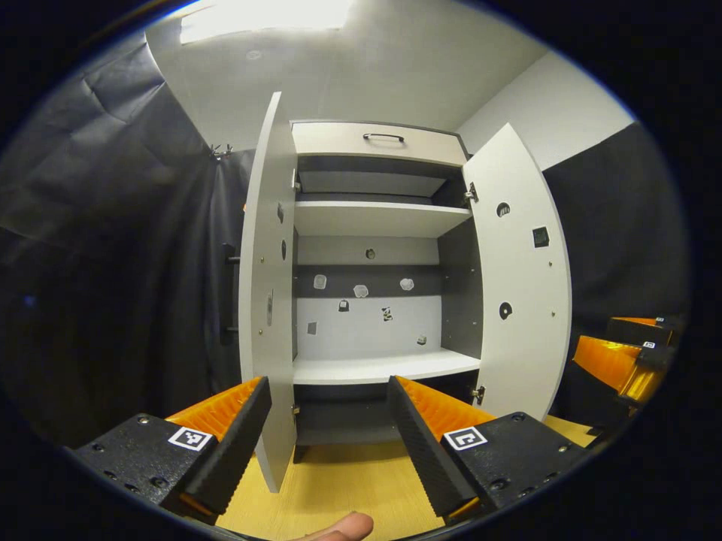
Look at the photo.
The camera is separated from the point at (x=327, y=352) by 72 cm.
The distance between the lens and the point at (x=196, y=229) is 74 cm.
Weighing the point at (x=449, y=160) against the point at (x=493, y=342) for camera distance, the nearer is the point at (x=493, y=342).
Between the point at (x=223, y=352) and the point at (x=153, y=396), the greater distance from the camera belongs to the point at (x=223, y=352).
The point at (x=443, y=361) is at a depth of 59 cm.
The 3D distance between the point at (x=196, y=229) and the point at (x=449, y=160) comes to 91 cm.
